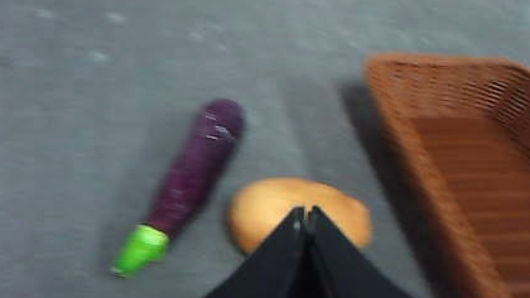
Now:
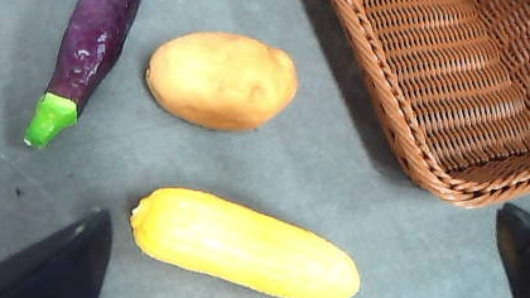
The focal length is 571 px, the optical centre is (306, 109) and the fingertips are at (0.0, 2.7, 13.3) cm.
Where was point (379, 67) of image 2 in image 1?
[453, 215]
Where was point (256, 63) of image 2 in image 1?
[333, 204]
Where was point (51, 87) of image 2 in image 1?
[144, 220]
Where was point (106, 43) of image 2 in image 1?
[199, 186]
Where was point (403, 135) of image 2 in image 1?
[480, 280]
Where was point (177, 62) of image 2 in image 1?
[261, 196]
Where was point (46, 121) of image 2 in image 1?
[136, 251]
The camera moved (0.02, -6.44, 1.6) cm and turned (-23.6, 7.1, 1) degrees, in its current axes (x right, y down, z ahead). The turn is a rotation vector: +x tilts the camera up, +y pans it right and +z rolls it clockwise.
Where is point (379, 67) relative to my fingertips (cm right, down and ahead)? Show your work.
Match in image 1: (453, 215)
Lens distortion: small
With the camera's turn undone = (453, 215) rotated by (23.6, -7.1, -1) degrees = (379, -26)
Shift in y = -26 − 67 = -93 px
Pixels from centre = -26 − 109 = -135 px
Depth = (focal length × move down − pixels from centre × move ahead) ÷ shift = (571 × (-6.44) − (-135) × 1.6) ÷ (-93) = (-3677.24 − (-216)) ÷ (-93) = -3461.24 ÷ (-93) = 37.2 cm
Right of the camera = (x − centre x) × depth ÷ focal length = (379 − 306) × 37.2 ÷ 571 = 4.8 cm
Down from the camera = (y − centre y) × depth ÷ focal length = (67 − 109) × 37.2 ÷ 571 = -2.7 cm
Offset = (right, down, depth) − fingertips = (4.8, -2.7, 37.2) − (0.0, 2.7, 13.3) = (4.8, -5.4, 23.9) cm
Between the fingers? no
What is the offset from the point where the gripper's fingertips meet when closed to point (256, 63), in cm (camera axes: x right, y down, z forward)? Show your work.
Match in image 1: (333, 204)
Lens distortion: small
With the camera's turn undone = (333, 204) rotated by (23.6, -7.1, -1) degrees = (261, -35)
Shift in y = -35 − 63 = -98 px
Pixels from centre = -35 − 109 = -144 px
Depth = (focal length × move down − pixels from centre × move ahead) ÷ shift = (571 × (-6.44) − (-144) × 1.6) ÷ (-98) = (-3677.24 − (-230.4)) ÷ (-98) = -3446.84 ÷ (-98) = 35.2 cm
Right of the camera = (x − centre x) × depth ÷ focal length = (256 − 306) × 35.2 ÷ 571 = -3.1 cm
Down from the camera = (y − centre y) × depth ÷ focal length = (63 − 109) × 35.2 ÷ 571 = -2.8 cm
Offset = (right, down, depth) − fingertips = (-3.1, -2.8, 35.2) − (0.0, 2.7, 13.3) = (-3.1, -5.5, 21.9) cm
Between the fingers? no
